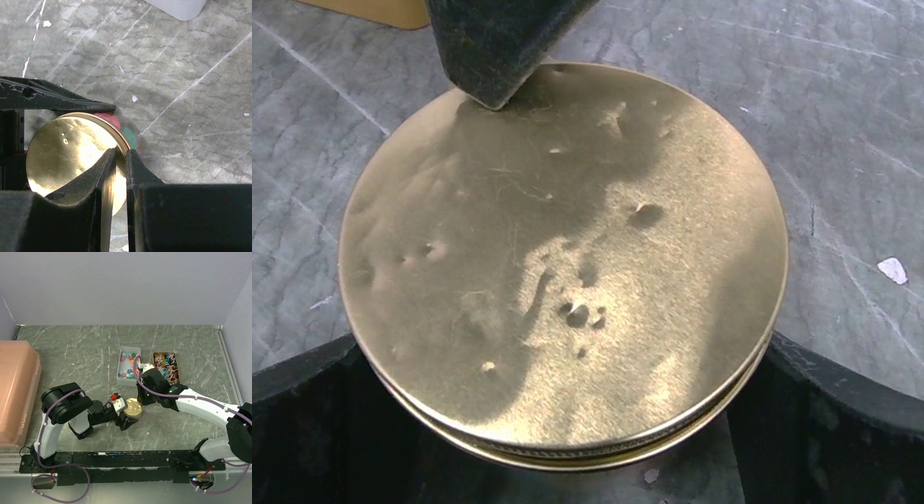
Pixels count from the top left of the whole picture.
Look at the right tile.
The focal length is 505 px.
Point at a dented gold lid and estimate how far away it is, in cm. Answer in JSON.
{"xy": [562, 258], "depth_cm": 8.7}
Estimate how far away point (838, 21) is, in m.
0.242
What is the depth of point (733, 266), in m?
0.087
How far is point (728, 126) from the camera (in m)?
0.103
